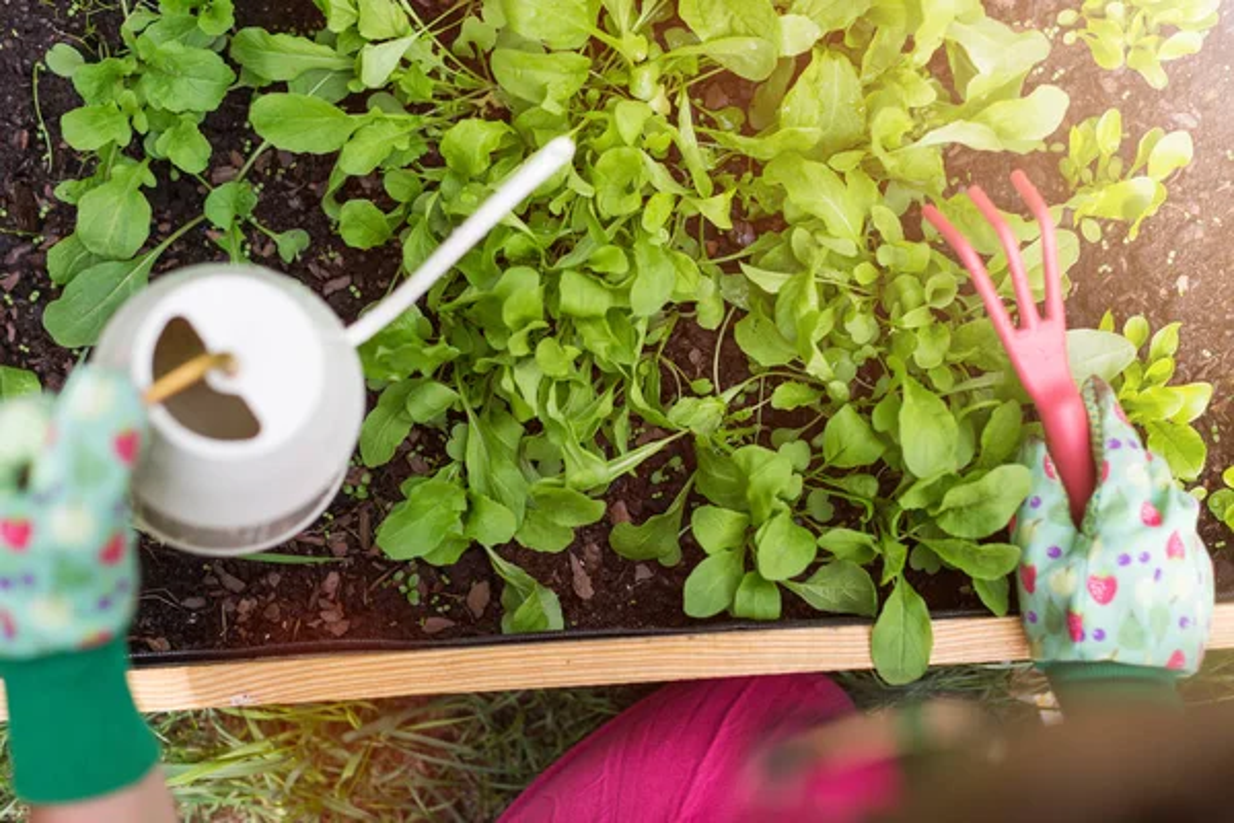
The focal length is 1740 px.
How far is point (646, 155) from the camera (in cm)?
105.6
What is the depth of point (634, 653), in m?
1.100
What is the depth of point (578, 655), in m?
1.093
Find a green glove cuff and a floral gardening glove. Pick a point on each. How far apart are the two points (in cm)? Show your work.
Green glove cuff: at (1111, 684), depth ≈ 106.7 cm
Floral gardening glove: at (1111, 564), depth ≈ 105.7 cm
Offset in the image plane ≈ 7.4 cm
Depth offset = 106.7 - 105.7 = 1.0 cm
Total distance = sqrt(offset in the image plane^2 + depth offset^2) = sqrt(7.4^2 + 1.0^2) = 7.5 cm
